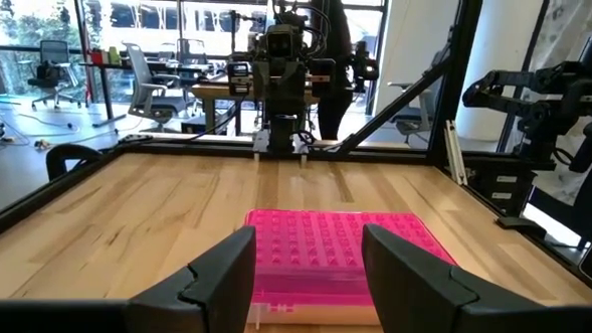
What distance is the pink studded lid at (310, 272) from the robot's fingertips?
~18.2 centimeters.
